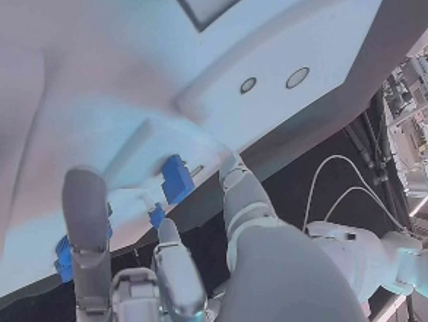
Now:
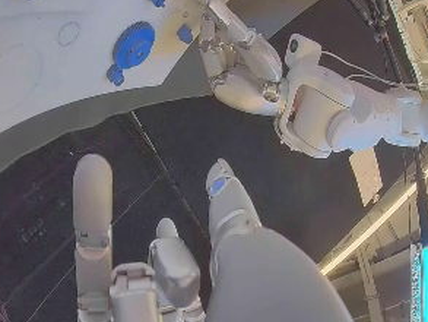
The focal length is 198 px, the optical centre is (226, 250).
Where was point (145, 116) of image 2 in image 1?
hidden
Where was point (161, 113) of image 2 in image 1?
hidden
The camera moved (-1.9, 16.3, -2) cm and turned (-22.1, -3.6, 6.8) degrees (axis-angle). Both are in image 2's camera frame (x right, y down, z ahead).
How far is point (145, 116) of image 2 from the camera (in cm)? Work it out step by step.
In image 1: hidden, so can't triangulate
Depth by eye ≈ 87.3 cm
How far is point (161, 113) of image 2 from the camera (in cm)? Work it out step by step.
In image 1: hidden, so can't triangulate
Depth by eye ≈ 87.9 cm
